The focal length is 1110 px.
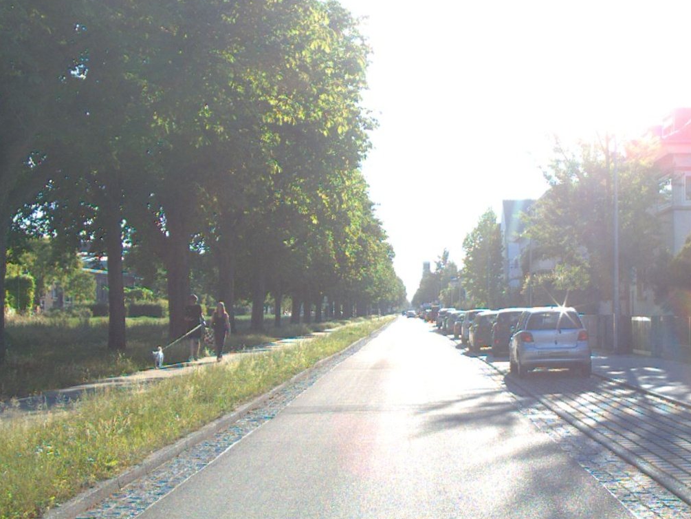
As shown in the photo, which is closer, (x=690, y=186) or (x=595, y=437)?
(x=595, y=437)

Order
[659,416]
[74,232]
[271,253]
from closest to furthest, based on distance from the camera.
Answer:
[659,416]
[74,232]
[271,253]

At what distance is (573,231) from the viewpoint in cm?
3918

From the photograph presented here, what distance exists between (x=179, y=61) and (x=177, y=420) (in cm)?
823

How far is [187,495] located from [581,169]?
114ft

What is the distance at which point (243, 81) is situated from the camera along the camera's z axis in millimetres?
29195

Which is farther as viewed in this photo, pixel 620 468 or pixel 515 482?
pixel 620 468

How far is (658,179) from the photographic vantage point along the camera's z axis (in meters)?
42.5

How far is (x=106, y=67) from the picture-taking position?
25.0 metres

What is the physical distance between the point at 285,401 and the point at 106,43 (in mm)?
9772

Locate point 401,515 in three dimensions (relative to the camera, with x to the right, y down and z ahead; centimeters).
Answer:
(40, 177, 799)

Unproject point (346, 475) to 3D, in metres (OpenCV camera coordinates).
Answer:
(0.01, 1.86, 10.04)

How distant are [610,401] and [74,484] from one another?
36.5ft

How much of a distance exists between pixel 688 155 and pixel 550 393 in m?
22.4

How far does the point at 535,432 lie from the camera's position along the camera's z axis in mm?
13812

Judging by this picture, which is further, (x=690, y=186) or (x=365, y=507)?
(x=690, y=186)

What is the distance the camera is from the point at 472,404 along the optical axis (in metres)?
18.3

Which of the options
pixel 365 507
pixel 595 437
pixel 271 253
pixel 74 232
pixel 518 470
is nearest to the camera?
pixel 365 507

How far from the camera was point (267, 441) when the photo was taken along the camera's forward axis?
13.1 m

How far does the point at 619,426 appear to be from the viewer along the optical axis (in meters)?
14.3

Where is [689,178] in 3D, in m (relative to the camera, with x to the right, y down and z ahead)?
(12.65, -2.84, 40.15)

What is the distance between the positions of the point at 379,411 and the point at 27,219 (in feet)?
49.5

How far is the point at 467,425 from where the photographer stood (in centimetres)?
1471
